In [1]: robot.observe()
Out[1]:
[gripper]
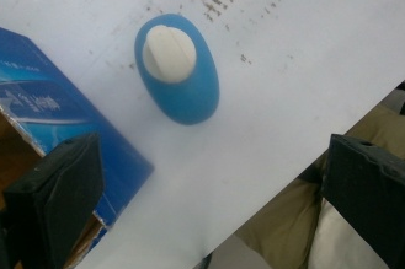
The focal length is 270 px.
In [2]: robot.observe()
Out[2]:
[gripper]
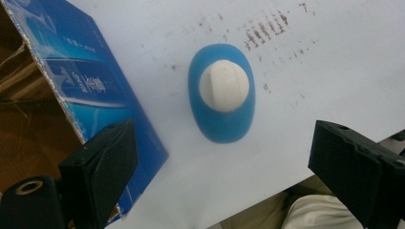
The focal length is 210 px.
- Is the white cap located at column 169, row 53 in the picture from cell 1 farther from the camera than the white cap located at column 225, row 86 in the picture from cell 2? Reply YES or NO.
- YES.
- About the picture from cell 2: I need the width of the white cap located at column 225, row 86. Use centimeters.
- 3.2 cm.
